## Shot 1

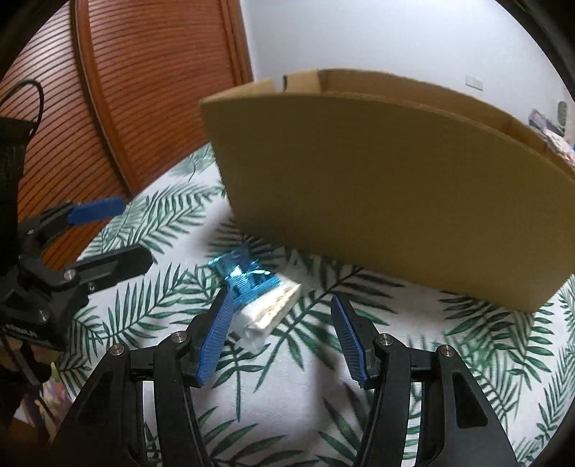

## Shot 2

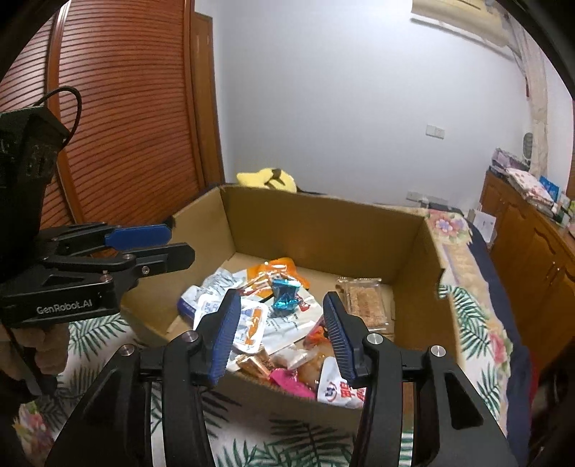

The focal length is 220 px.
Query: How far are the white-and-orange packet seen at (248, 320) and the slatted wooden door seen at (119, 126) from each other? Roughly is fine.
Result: 84 centimetres
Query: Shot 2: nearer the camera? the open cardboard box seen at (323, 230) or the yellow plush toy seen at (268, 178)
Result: the open cardboard box
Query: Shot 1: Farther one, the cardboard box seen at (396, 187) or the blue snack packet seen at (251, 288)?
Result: the blue snack packet
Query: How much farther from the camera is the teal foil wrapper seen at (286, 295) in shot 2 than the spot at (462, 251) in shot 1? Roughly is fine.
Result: 18 centimetres
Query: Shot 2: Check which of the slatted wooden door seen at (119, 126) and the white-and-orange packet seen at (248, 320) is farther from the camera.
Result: the slatted wooden door
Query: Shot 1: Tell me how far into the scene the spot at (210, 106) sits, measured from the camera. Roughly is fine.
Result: 11 centimetres
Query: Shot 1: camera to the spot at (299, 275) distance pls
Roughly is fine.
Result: 17 centimetres
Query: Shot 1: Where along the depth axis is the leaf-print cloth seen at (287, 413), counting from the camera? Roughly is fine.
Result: 10 centimetres
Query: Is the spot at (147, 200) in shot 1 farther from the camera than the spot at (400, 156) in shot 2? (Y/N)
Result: N
